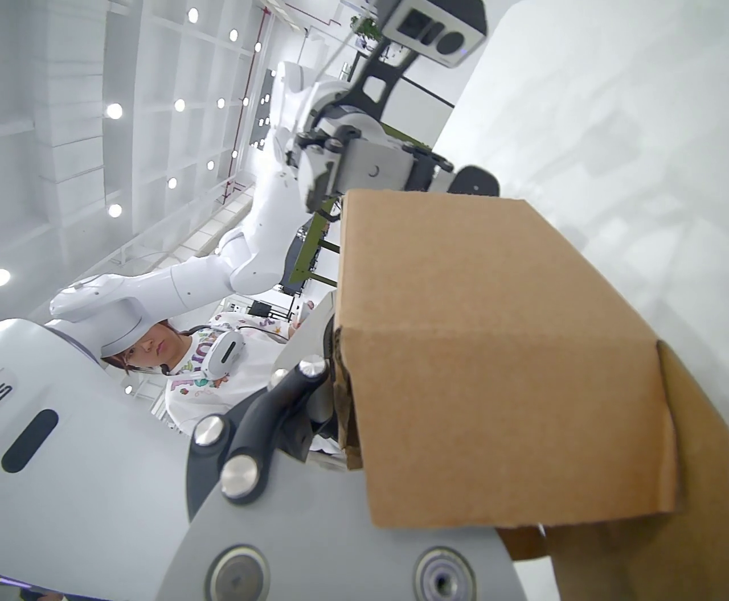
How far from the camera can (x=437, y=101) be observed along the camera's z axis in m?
1.16

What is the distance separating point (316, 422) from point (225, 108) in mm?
6669

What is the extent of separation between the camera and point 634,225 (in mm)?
159

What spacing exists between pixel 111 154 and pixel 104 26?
66.36 inches

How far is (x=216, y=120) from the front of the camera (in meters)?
5.14

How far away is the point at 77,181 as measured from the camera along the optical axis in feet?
11.49

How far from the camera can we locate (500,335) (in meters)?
0.06

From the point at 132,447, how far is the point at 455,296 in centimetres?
46.6

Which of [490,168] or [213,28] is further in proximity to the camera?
[213,28]

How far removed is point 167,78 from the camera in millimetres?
3820

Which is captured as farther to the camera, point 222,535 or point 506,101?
point 506,101

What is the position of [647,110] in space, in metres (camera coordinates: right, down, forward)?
(0.196, -0.117, 0.166)

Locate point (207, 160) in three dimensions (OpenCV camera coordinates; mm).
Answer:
(-3185, -2494, 5479)

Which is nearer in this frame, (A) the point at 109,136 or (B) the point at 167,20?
(B) the point at 167,20

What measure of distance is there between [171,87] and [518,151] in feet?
18.32

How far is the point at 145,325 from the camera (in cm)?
48.0

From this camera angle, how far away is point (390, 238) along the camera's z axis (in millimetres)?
93
